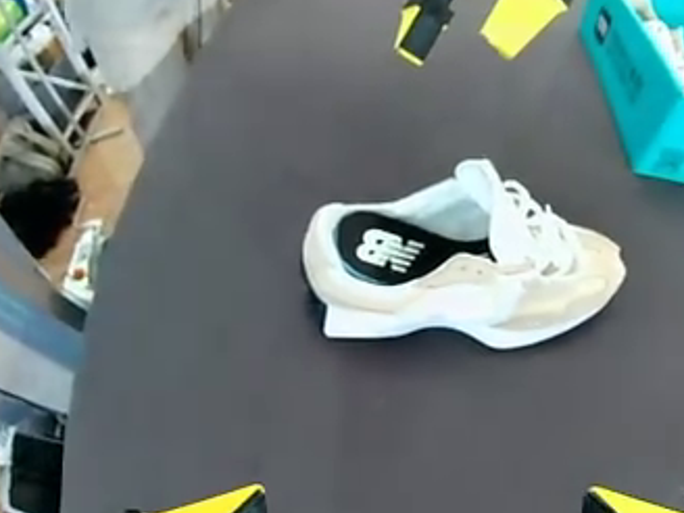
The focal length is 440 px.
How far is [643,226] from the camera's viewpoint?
0.414 m

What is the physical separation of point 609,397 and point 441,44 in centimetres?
54.6

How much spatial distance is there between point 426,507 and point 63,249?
178.1 cm

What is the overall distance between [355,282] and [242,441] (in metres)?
0.177

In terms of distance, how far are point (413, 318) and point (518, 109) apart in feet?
1.127

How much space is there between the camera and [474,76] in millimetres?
564

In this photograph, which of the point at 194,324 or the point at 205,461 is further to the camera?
the point at 194,324

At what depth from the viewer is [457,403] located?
35.2 cm

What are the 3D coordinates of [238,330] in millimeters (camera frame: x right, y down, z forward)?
(-102, 69, 417)

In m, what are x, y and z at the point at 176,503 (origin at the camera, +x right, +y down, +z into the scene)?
(-0.165, 0.215, 0.340)

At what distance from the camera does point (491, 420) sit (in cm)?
34.0

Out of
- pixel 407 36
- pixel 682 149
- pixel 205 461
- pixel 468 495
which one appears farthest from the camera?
pixel 682 149

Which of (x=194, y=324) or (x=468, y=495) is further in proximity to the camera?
(x=194, y=324)

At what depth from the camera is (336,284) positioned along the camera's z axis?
1.096 ft

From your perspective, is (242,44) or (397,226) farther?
(242,44)

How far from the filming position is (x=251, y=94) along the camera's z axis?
0.599 m

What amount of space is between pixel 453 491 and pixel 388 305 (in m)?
0.164

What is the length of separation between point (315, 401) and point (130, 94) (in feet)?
2.854

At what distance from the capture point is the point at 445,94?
547 millimetres

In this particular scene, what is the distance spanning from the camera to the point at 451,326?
0.364 m

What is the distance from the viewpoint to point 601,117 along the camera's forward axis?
0.506 meters

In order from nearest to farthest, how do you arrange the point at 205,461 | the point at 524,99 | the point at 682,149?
the point at 205,461 < the point at 682,149 < the point at 524,99

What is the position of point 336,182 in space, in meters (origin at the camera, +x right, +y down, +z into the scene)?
(-0.007, -0.083, 0.490)
